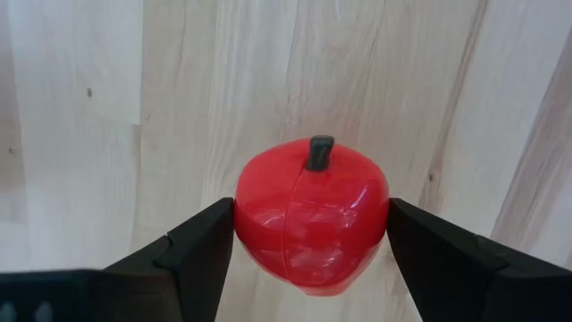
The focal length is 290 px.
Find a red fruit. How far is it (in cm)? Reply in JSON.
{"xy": [311, 223], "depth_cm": 8.7}
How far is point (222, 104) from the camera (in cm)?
17.8
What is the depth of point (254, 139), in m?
0.180
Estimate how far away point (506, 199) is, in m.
0.166
